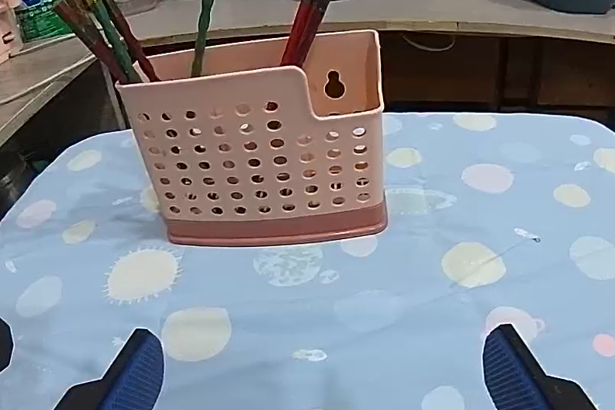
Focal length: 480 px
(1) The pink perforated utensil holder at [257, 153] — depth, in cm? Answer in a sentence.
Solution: Seen from the camera, the pink perforated utensil holder at [257, 153] lies at a depth of 33.2 cm.
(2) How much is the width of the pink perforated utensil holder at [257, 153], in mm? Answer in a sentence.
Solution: Measured across, the pink perforated utensil holder at [257, 153] comes to 179 mm.
